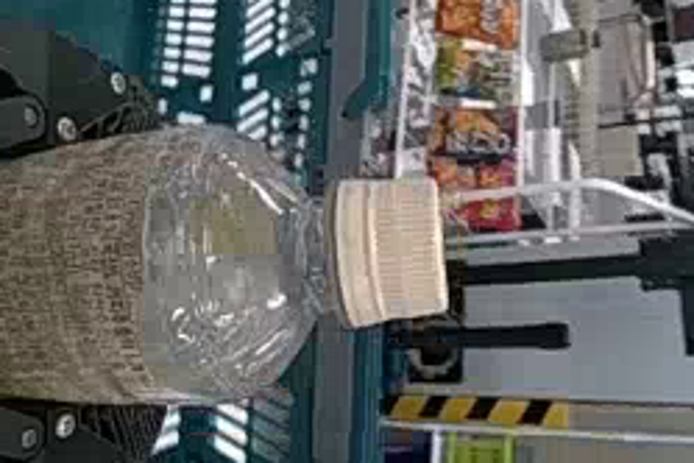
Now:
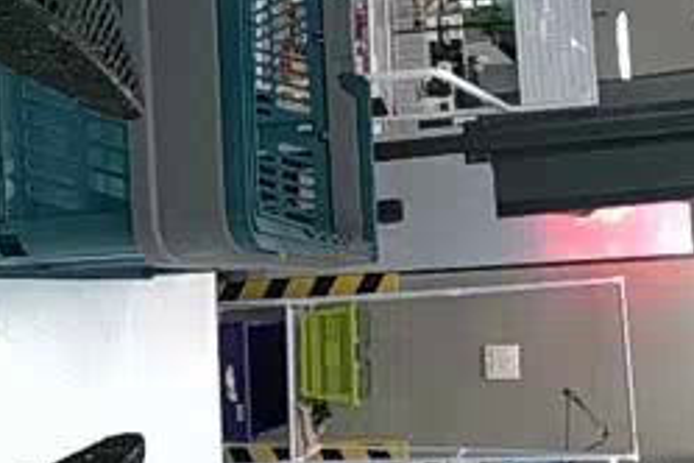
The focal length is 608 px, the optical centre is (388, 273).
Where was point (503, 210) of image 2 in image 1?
out of view
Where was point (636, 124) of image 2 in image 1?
out of view
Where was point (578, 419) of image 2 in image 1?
out of view
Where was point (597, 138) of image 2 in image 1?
out of view
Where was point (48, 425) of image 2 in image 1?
out of view
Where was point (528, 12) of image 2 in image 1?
out of view
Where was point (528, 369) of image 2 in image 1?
out of view
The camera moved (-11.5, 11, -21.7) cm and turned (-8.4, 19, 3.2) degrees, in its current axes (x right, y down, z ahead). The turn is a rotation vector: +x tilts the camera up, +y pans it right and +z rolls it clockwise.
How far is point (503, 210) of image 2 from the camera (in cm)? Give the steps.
Match in image 1: out of view, so can't triangulate
Estimated depth ~ 165.5 cm
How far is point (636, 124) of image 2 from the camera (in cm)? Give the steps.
Match in image 1: out of view, so can't triangulate
Estimated depth ~ 147.6 cm
